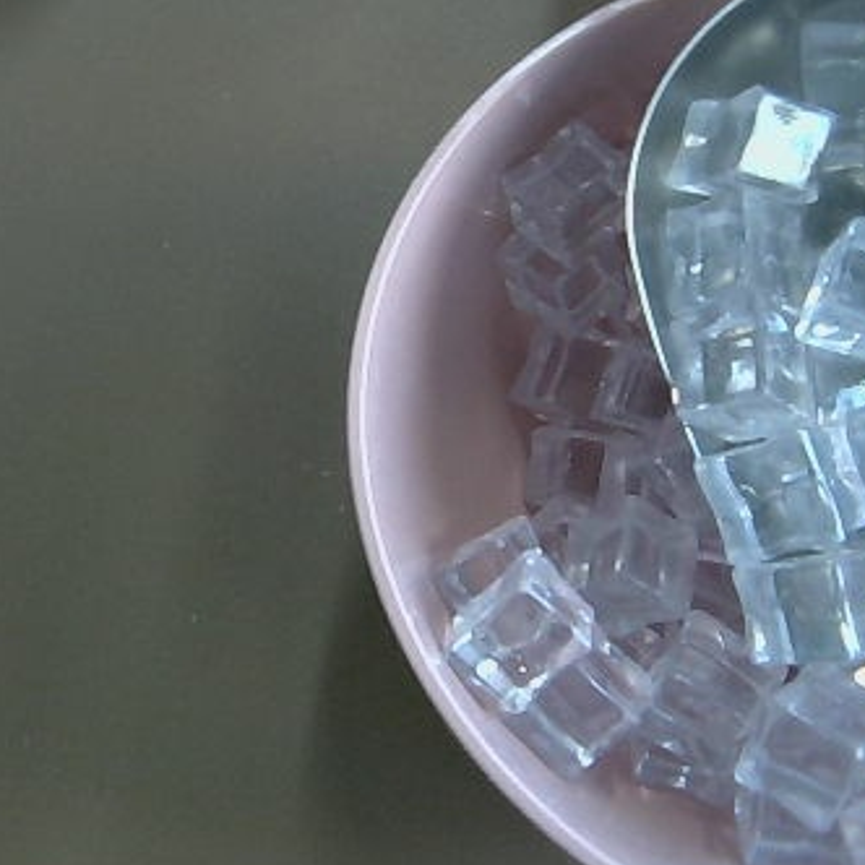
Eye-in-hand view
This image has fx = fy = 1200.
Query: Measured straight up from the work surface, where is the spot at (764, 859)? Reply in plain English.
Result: Relative to the work surface, the height of the spot at (764, 859) is 56 millimetres.
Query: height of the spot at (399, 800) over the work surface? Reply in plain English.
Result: Measured up from the work surface, the spot at (399, 800) is at 0 millimetres.
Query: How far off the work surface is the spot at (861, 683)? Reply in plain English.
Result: The spot at (861, 683) is 81 millimetres above the work surface.
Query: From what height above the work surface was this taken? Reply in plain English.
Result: The lens's height over the work surface is 326 millimetres.
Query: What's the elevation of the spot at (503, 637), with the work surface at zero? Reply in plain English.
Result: The spot at (503, 637) is 73 millimetres above the work surface.
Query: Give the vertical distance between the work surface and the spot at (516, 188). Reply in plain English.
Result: The spot at (516, 188) is 68 millimetres above the work surface.
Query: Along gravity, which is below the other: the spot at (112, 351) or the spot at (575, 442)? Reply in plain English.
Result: The one that's lower is the spot at (112, 351).
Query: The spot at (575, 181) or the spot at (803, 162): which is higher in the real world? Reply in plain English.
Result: The one that's higher is the spot at (803, 162).
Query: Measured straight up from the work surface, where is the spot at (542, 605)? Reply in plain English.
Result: The spot at (542, 605) is 76 millimetres above the work surface.
